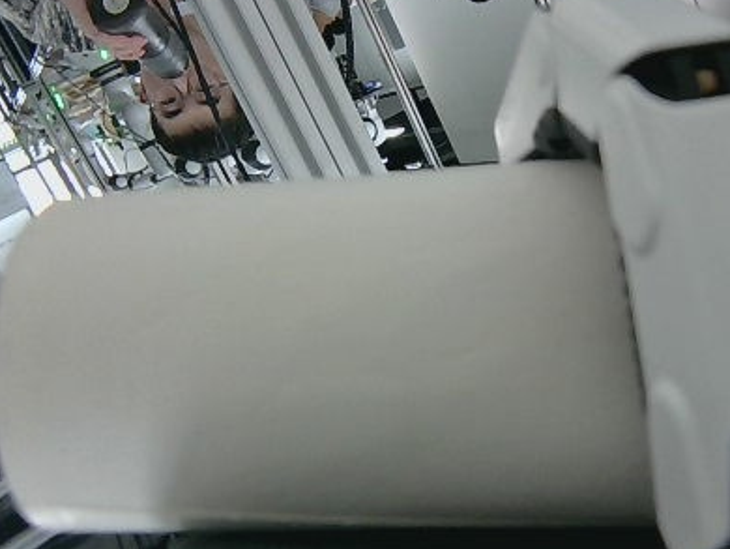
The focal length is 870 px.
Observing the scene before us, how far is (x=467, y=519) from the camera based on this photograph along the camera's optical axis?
10.9cm

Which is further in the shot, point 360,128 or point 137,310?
point 360,128

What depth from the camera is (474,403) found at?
103 mm

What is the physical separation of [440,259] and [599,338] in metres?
0.022

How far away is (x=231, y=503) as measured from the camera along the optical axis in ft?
0.370

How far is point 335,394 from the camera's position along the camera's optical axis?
10.8 centimetres

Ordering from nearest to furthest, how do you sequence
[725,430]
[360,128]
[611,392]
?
1. [725,430]
2. [611,392]
3. [360,128]

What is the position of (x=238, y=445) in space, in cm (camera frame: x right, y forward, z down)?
(-1.6, 11.1, 2.1)

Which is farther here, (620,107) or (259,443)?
(259,443)

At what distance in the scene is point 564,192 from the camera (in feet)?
0.362

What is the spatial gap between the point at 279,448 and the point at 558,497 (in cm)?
3.4

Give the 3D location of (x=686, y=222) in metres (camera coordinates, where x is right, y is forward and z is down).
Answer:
(0.031, 0.082, -0.005)

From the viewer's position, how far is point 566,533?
4.15 inches

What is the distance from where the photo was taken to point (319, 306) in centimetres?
11.1

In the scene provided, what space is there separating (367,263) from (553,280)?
2.4 centimetres

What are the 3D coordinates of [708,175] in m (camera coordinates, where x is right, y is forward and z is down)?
(0.034, 0.082, -0.010)

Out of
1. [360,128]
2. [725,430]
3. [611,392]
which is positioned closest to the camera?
[725,430]

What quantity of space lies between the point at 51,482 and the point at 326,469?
0.039 metres

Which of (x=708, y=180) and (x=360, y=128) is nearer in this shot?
(x=708, y=180)

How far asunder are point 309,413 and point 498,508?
0.084 ft

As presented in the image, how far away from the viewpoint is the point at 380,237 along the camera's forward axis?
0.375ft

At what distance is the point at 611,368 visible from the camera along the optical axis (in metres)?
0.100

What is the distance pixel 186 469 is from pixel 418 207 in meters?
0.045
